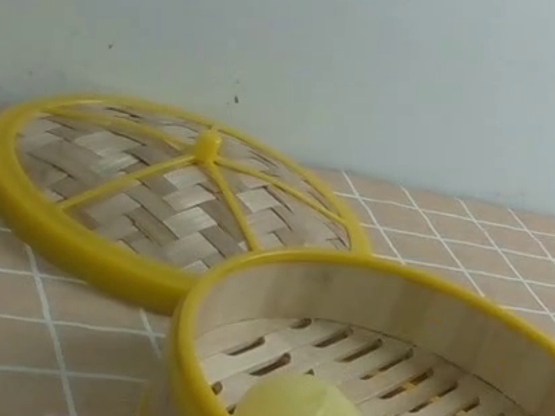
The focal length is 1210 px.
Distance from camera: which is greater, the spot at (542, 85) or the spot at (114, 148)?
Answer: spot at (542, 85)
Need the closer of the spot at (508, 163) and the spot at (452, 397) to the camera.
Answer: spot at (452, 397)
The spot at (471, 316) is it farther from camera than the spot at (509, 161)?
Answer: Nope
